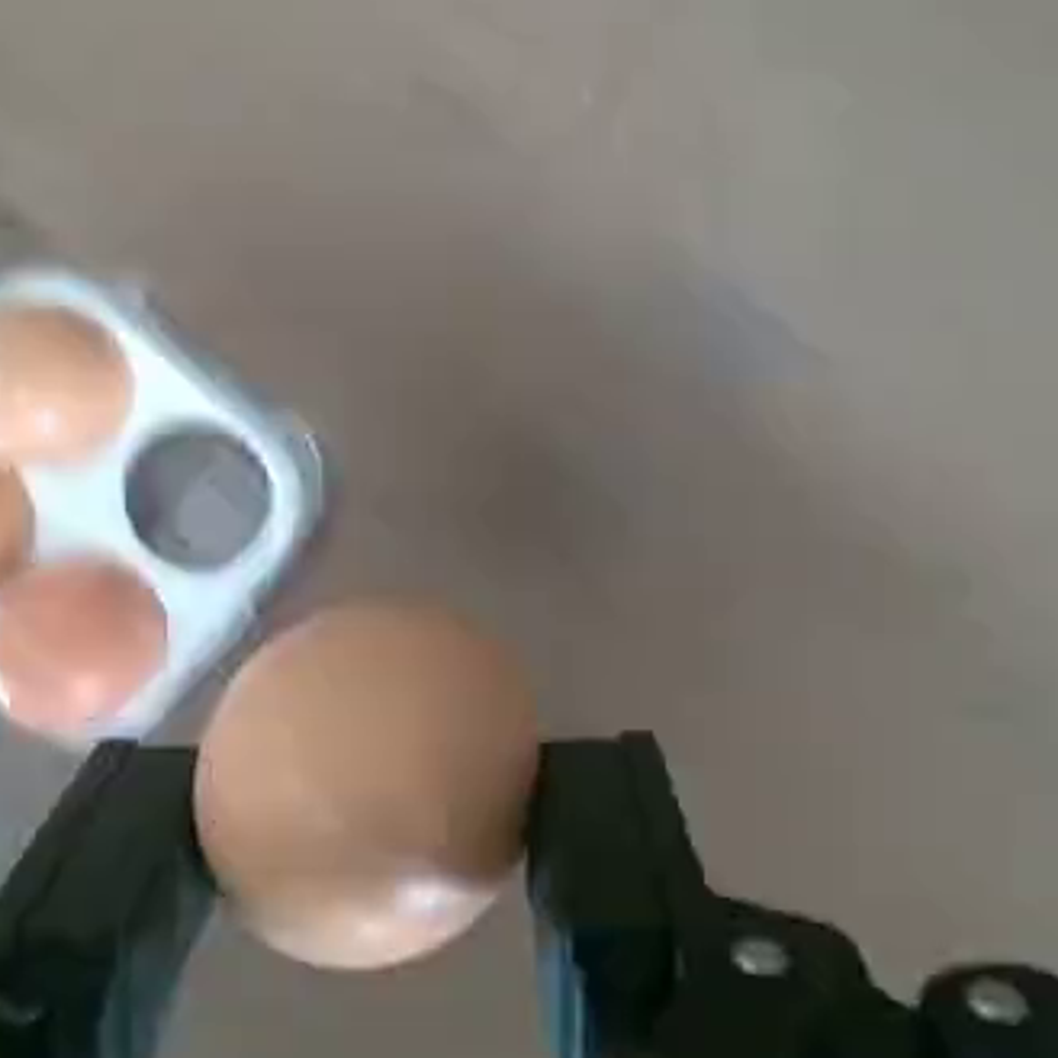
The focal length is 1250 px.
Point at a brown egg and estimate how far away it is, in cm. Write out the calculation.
Pixel: (371, 750)
Opposite edges: (366, 606), (366, 966)
Apparent span = 966 - 606 = 360 px
Physical span ≈ 3.6 cm
Distance = focal length × physical span / apparent span = 1250 × 3.6 / 360 = 12.5 cm
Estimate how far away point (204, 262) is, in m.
0.34
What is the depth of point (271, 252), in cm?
34.1
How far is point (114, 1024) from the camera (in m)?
0.10
